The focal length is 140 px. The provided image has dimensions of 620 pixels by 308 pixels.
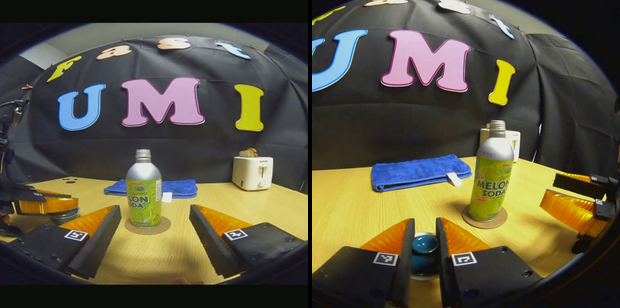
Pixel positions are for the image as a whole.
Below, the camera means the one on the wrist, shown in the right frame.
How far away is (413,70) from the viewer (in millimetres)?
403

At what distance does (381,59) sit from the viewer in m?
0.31

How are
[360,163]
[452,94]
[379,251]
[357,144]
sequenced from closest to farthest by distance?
[379,251]
[357,144]
[360,163]
[452,94]

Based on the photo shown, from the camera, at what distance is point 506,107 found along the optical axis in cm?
73.8

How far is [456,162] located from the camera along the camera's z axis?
0.57 m

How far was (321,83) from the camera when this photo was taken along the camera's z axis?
20.0cm

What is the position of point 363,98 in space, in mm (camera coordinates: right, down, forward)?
(-338, -229, 343)

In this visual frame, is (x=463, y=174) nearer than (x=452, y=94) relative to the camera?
Yes

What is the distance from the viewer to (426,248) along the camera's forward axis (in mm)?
87

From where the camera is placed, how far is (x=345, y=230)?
0.449 feet

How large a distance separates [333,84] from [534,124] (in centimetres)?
113.9

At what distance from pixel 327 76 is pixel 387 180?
479 millimetres

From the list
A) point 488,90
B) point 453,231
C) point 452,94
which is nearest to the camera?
point 453,231

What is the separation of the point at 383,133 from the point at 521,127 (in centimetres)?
78.8

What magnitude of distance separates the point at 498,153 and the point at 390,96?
17.29 inches

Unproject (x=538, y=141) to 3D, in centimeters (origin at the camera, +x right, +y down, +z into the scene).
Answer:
(56.2, -10.6, 93.8)

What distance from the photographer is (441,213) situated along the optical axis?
26.3 cm

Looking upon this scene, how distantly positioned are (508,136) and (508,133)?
0.02 metres

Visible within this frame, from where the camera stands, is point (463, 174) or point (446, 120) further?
point (446, 120)

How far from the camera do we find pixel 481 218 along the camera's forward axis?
23.4 cm

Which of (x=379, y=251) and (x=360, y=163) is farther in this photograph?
(x=360, y=163)

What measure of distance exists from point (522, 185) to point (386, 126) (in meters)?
0.55

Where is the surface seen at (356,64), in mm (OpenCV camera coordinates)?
(-334, -371, 258)
